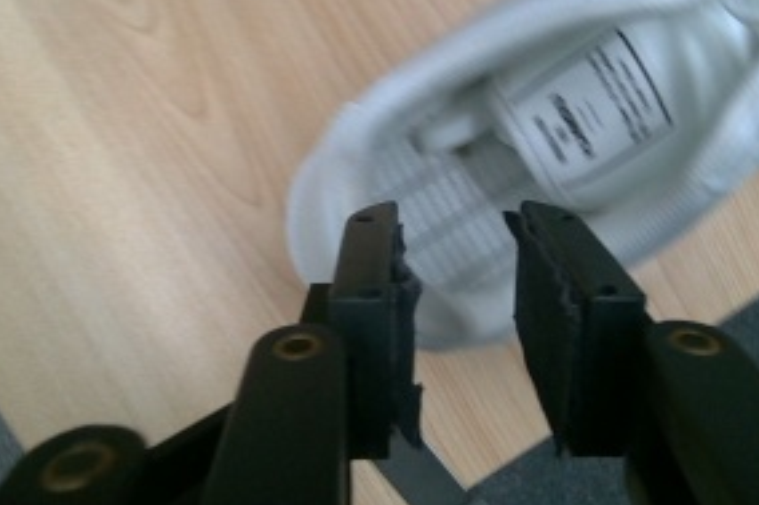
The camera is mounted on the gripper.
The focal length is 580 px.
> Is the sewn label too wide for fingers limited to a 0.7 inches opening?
Yep
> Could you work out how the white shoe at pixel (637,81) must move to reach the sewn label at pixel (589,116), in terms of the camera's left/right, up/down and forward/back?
Left 0.5 inches, down 0.4 inches, forward 0.2 inches
